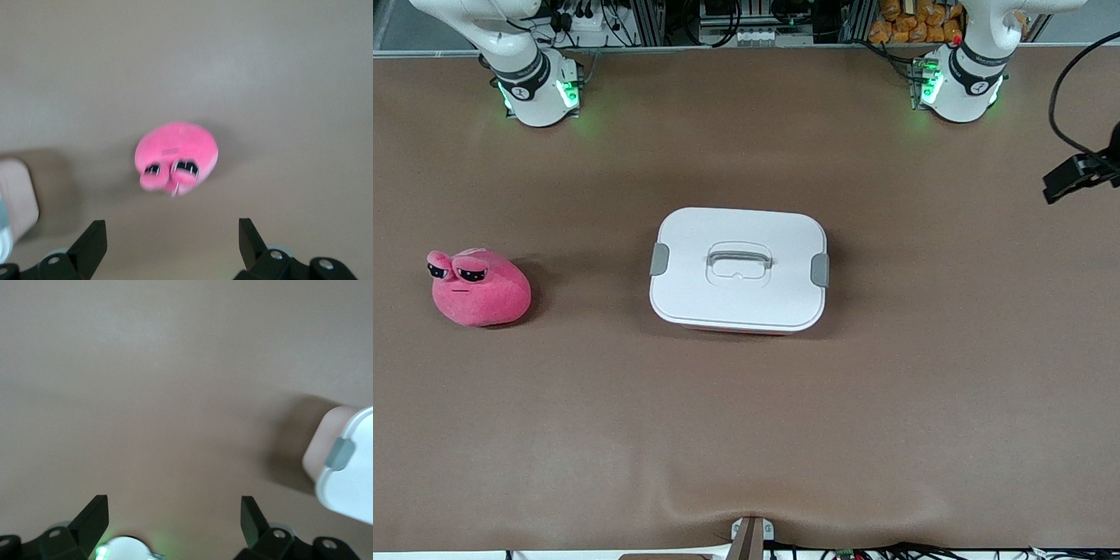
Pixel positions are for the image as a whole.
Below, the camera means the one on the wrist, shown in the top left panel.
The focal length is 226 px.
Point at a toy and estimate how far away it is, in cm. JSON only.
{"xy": [176, 154], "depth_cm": 45.4}
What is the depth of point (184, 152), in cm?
45.6
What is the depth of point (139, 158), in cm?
49.8
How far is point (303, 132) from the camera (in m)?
0.58
